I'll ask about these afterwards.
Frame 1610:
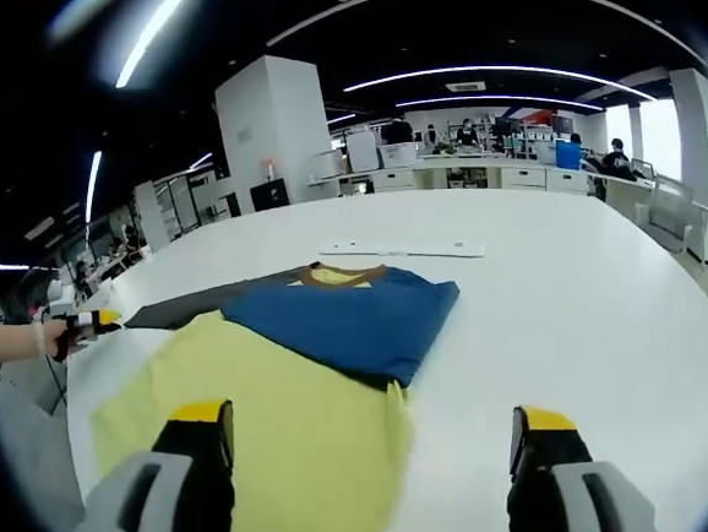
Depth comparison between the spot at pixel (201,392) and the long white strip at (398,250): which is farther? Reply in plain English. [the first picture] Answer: In terms of distance to the camera, between the spot at pixel (201,392) and the long white strip at (398,250) the larger belongs to the long white strip at (398,250).
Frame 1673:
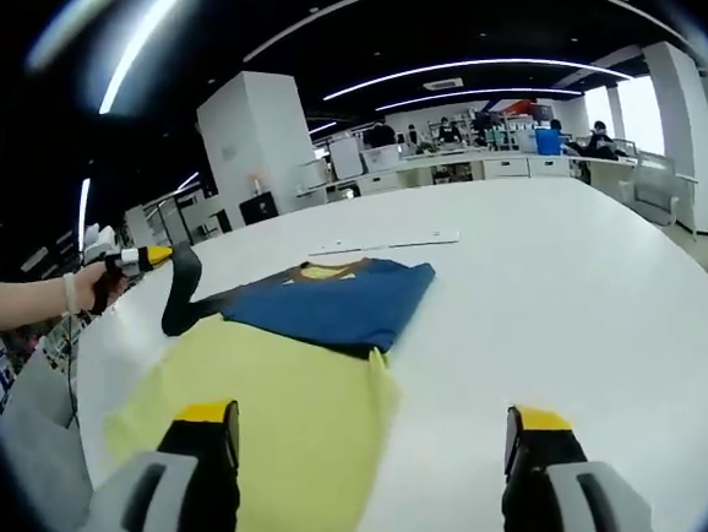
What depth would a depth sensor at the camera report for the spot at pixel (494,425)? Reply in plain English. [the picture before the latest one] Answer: The spot at pixel (494,425) has a depth from the camera of 5.0 inches.
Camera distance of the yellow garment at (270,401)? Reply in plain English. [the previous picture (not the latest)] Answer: The estimated depth of the yellow garment at (270,401) from the camera is 7.4 inches.
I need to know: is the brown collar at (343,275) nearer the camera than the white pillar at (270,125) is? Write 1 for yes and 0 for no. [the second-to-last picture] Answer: 1
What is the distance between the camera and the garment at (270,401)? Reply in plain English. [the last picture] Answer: The distance from the camera to the garment at (270,401) is 7.5 inches.
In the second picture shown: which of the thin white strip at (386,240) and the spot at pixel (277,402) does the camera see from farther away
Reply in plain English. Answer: Of the thin white strip at (386,240) and the spot at pixel (277,402), the one sitting further away is the thin white strip at (386,240).
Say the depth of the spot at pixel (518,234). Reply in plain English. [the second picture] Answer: The z-distance from the camera to the spot at pixel (518,234) is 13.9 inches.
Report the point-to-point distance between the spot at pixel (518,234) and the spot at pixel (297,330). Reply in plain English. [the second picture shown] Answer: The straight-line distance between the spot at pixel (518,234) and the spot at pixel (297,330) is 14.1 inches.
